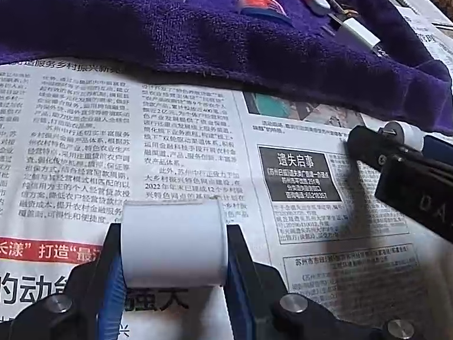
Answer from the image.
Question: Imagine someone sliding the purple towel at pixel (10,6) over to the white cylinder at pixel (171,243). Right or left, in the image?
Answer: right

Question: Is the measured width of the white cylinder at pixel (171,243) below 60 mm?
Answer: yes

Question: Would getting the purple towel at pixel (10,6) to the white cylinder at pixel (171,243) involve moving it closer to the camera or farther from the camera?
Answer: closer

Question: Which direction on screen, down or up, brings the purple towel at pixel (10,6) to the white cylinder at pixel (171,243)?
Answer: down

